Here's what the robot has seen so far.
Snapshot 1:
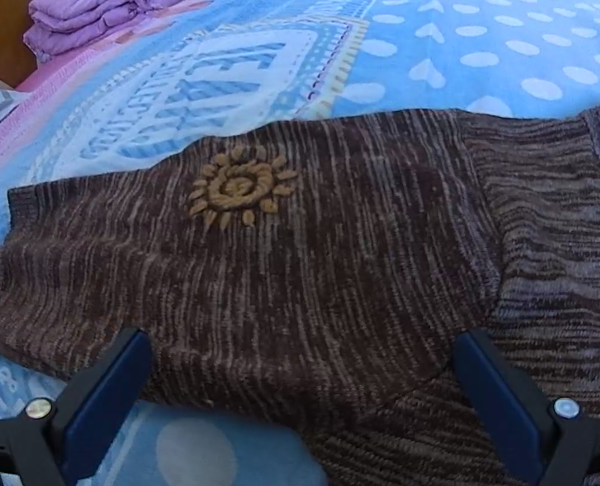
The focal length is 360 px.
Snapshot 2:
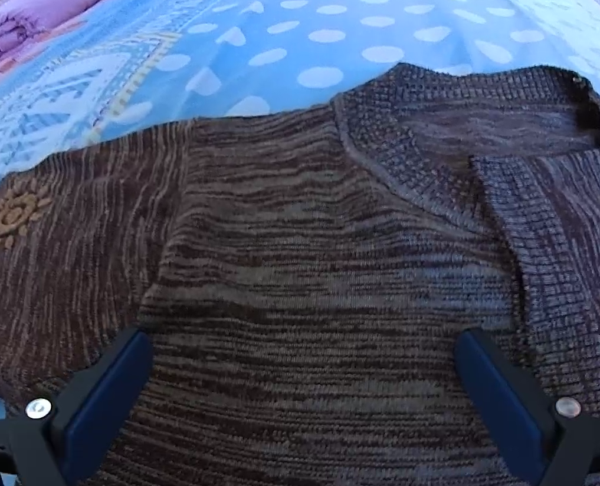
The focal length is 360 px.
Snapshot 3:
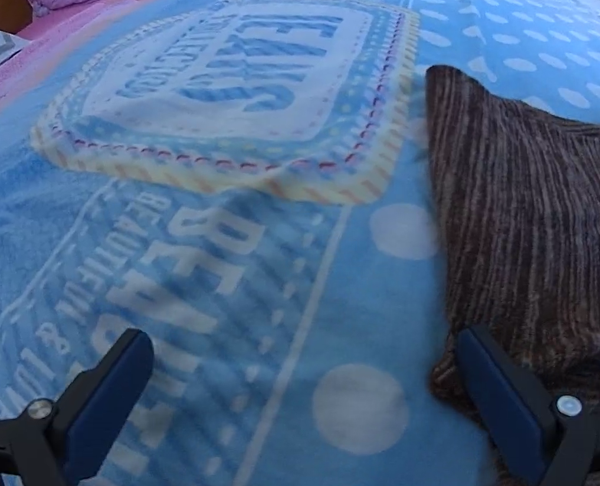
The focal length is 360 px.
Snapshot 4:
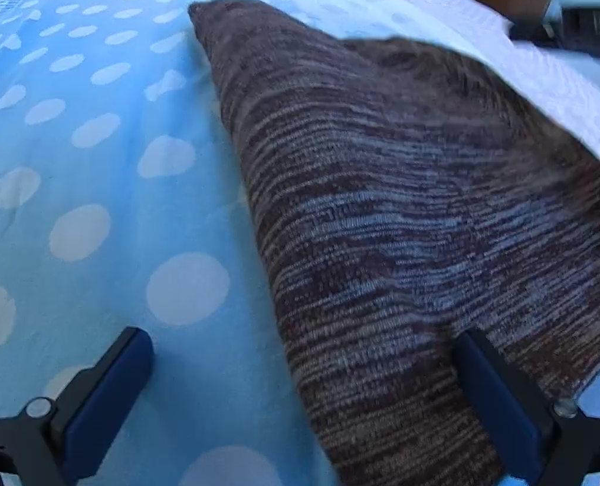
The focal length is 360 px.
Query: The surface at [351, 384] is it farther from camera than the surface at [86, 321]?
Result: No.
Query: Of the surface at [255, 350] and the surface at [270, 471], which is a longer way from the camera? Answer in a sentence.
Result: It would be the surface at [255, 350].
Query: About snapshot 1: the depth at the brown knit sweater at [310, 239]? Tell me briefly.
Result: Around 0.142m.
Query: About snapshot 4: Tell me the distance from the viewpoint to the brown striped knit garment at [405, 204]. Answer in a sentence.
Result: It's about 0.126m away.
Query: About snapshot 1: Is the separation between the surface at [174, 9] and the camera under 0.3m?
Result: No.
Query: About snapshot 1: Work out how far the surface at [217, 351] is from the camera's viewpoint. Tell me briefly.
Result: 0.111m.
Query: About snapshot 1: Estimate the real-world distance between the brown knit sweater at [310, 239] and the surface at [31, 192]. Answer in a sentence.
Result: They're about 0.210m apart.
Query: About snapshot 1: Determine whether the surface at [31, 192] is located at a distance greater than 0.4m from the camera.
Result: No.
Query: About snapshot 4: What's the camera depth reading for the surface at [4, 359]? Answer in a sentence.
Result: The camera is 0.091m from the surface at [4, 359].
